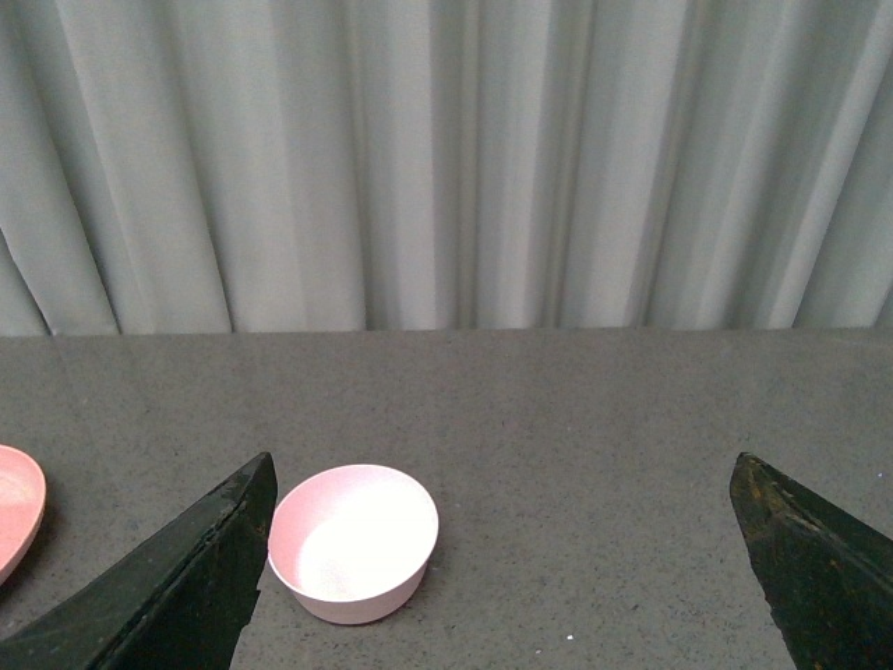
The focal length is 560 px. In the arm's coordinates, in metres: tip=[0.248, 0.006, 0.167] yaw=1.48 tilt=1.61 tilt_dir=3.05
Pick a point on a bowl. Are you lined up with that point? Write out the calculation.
Bowl: at (352, 540)
Going straight down, the gripper lands: below the image
Gap right in the image ≈ -0.089 m
Gap up in the image ≈ 0.236 m
Image right, in the arm's axes = (cos(yaw), sin(yaw)) = (cos(1.48), sin(1.48)) = (0.091, 0.996)
Image up, in the arm's axes = (-sin(yaw), cos(yaw)) = (-0.996, 0.091)
Move = gap right × image right + gap up × image up = -0.089 × (0.091, 0.996) + 0.236 × (-0.996, 0.091) = (-0.243, -0.067) m
Goal = tip + move = (0.248, 0.006) + (-0.243, -0.067) = (0.005, -0.061) m
Distance to move = √((-0.243)² + (-0.067)²) = 0.252 m
Lined up (within 0.02 m)? 0.252 ≥ 0.02, so no
